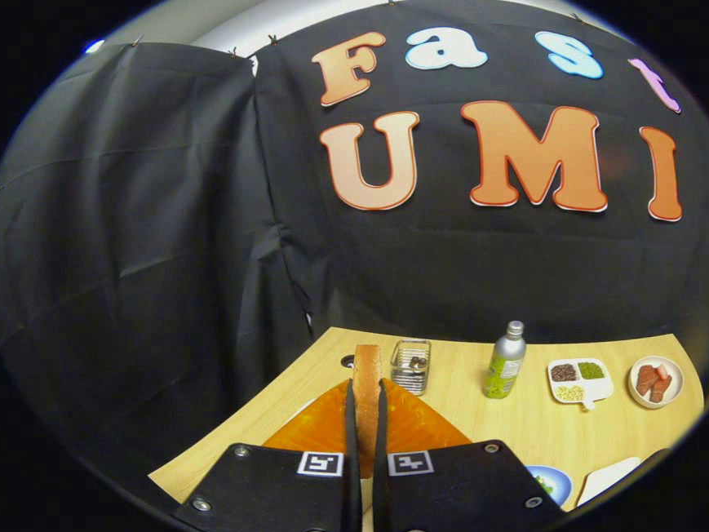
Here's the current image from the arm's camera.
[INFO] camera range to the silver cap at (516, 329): 37.7 centimeters.
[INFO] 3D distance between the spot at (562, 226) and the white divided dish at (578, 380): 43.0 centimeters.
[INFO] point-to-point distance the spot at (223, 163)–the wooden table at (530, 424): 113.5 centimeters.
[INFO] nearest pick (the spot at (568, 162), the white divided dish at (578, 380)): The white divided dish at (578, 380).
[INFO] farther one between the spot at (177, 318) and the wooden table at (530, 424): The spot at (177, 318).
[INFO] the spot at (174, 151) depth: 58.8 centimeters.
